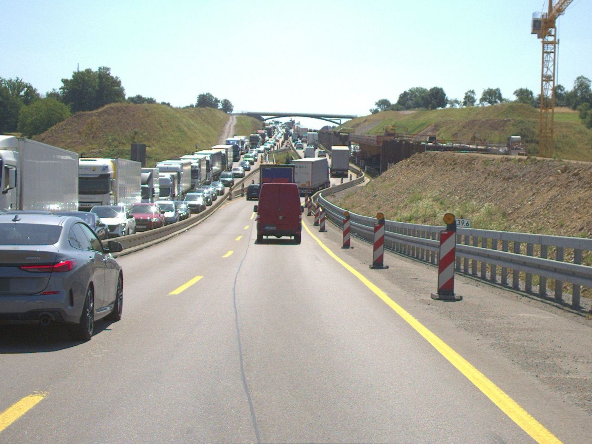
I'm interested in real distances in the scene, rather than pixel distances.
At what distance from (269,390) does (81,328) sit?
3190 millimetres

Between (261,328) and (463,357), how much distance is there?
373cm

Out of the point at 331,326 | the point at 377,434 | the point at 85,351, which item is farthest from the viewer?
the point at 331,326

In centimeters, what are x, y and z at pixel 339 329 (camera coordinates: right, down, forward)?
(57, 140, 1662)

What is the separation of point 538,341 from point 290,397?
5839 millimetres

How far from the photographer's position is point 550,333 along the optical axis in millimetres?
16605

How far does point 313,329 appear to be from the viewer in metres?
16.5

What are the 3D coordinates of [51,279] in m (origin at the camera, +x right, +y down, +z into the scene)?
(-2.44, 0.57, 12.71)

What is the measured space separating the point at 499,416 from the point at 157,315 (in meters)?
9.53

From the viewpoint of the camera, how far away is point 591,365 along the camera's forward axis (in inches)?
510

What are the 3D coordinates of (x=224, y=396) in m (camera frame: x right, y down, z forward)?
(-0.59, 1.42, 10.40)

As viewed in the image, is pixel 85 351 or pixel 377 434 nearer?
pixel 377 434

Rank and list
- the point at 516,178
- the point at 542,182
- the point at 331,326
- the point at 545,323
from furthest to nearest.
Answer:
1. the point at 516,178
2. the point at 542,182
3. the point at 545,323
4. the point at 331,326

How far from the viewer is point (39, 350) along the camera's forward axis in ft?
44.8

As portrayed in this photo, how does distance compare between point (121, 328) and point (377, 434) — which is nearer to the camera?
point (377, 434)

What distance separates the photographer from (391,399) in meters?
10.3

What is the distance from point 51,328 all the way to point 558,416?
17.8 ft

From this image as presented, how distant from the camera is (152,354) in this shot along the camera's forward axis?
1341 cm

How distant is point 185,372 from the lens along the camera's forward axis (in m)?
11.9

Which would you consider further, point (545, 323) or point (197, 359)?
point (545, 323)

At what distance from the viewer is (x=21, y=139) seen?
145 feet

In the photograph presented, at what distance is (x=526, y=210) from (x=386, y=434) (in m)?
54.7

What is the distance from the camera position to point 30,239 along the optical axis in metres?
13.3
